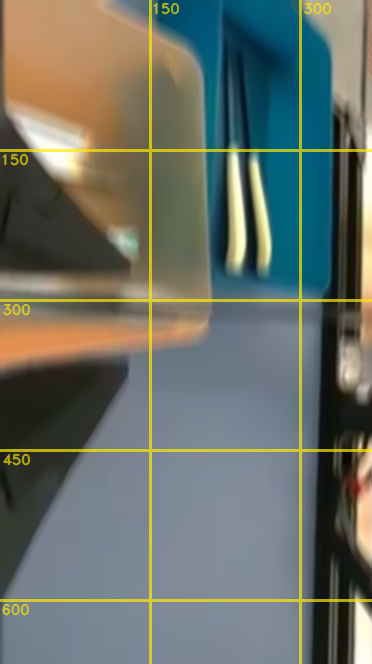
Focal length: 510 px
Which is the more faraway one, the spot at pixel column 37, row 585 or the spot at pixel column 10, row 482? My answer is the spot at pixel column 37, row 585.
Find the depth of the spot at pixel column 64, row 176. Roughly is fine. 318 mm from the camera.
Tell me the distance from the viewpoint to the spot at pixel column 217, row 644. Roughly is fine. The spot at pixel column 217, row 644 sits about 457 mm away.
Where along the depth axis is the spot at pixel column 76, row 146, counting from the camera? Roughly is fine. Estimated at 322 mm.
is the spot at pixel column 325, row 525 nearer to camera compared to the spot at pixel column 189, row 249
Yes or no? No.
